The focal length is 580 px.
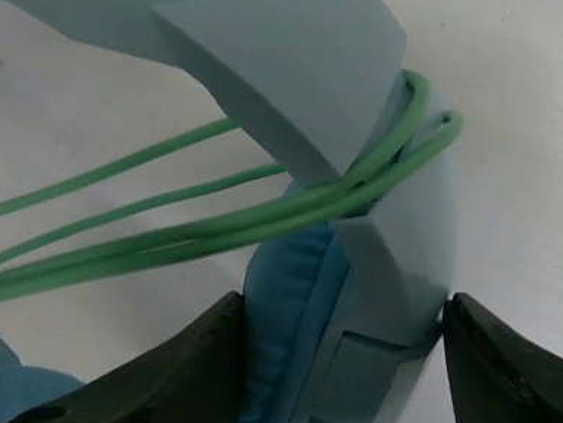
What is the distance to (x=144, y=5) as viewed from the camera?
72 millimetres

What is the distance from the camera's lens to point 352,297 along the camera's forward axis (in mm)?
124

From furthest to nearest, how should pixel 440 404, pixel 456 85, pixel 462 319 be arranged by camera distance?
1. pixel 440 404
2. pixel 456 85
3. pixel 462 319

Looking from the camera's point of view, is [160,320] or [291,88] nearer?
[291,88]

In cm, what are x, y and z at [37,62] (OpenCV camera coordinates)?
(-13.1, -8.1, 33.1)

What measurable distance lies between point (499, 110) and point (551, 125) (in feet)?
0.074

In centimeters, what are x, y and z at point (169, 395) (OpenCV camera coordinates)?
(-1.6, 2.7, 8.6)

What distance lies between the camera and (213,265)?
1.005 ft

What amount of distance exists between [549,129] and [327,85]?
17.6cm

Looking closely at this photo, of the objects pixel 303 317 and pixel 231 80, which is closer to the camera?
pixel 231 80

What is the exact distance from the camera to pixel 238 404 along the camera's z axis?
5.23 inches

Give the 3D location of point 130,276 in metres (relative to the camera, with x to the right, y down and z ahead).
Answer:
(-0.082, 0.036, 0.330)

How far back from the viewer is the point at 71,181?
0.335 metres

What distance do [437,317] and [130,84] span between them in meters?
0.228

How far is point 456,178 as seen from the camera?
24.8cm

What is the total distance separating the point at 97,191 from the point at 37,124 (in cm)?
5.2

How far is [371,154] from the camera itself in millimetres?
100

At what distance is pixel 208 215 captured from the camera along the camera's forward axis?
30.3 cm

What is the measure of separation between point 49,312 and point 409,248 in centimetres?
29.7

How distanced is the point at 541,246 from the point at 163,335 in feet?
0.670

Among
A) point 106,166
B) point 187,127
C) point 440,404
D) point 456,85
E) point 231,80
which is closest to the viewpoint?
point 231,80

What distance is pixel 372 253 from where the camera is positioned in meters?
0.112
